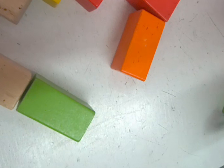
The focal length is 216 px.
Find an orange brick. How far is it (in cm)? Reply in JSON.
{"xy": [138, 45], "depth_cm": 20.5}
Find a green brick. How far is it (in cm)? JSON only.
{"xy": [56, 107], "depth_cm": 18.2}
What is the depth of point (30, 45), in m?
0.20
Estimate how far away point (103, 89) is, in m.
0.23
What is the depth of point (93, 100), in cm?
22.2
